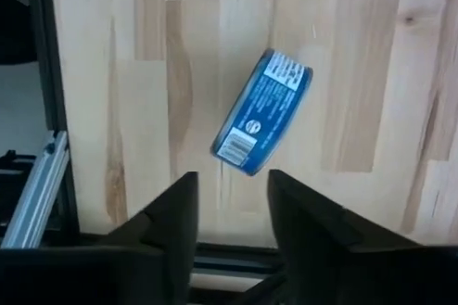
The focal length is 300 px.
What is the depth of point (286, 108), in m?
0.170
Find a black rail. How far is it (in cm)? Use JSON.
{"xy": [45, 82], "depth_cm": 26.8}
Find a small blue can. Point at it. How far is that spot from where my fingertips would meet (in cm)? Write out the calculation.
Where the fingertips would meet: at (240, 188), depth ≈ 10.9 cm
Small blue can: at (260, 111), depth ≈ 17.1 cm
Forward = object depth - fingertip depth = 17.1 - 10.9 = 6.2 cm
Right of the fingertips ≈ 1.8 cm
Down from the fingertips ≈ -3.3 cm
Straight-line distance = sqrt(forward^2 + right^2 + down^2) = sqrt(6.2^2 + 1.8^2 + (-3.3)^2) = 7.3 cm
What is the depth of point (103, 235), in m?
0.306
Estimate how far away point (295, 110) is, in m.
0.173
